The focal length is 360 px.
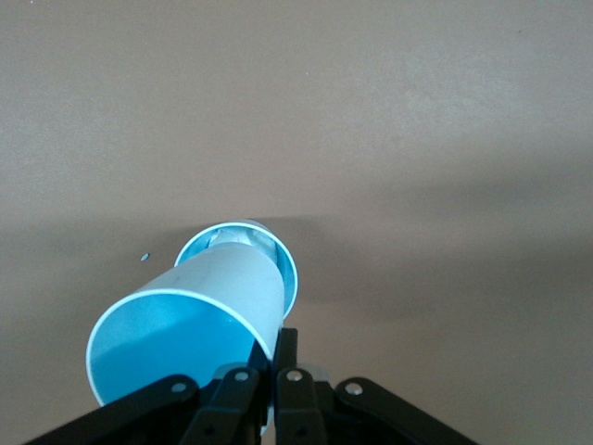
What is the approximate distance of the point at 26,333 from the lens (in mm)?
297

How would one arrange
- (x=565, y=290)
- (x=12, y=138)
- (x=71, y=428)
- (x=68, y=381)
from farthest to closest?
(x=565, y=290) → (x=68, y=381) → (x=12, y=138) → (x=71, y=428)

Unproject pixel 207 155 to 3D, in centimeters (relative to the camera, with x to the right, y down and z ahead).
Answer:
(-7.3, -5.6, 28.4)

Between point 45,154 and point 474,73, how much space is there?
1.133 ft

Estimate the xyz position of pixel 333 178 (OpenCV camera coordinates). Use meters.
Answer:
(0.028, -0.039, 0.295)

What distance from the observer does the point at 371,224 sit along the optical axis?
30.5 centimetres

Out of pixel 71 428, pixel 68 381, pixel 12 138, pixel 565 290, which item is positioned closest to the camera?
pixel 71 428

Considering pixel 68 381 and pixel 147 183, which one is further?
pixel 68 381

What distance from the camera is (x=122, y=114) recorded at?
0.274 metres

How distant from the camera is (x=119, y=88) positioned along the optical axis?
27.0 cm

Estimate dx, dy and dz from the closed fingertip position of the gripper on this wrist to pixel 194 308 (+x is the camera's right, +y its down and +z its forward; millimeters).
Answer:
(-52, -14, 47)

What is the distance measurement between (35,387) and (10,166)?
188mm

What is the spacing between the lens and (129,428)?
0.094 meters

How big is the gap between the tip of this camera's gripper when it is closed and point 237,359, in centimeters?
3.9

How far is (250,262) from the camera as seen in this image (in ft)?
0.602

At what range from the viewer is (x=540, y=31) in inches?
11.33

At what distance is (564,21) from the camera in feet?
0.945

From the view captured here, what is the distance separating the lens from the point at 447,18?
0.920 ft

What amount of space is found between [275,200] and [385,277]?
0.385 ft

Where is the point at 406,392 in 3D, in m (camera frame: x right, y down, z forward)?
(0.101, 0.157, 0.336)

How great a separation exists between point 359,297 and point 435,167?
0.128m

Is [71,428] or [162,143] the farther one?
[162,143]

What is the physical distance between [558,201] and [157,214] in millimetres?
344

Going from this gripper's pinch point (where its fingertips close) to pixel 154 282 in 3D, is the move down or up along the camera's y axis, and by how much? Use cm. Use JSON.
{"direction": "up", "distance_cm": 4.0}

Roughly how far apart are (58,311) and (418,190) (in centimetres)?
31.7

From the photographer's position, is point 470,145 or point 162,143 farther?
point 470,145

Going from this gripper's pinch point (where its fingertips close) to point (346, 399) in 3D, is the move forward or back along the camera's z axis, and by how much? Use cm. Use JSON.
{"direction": "back", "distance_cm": 5.8}
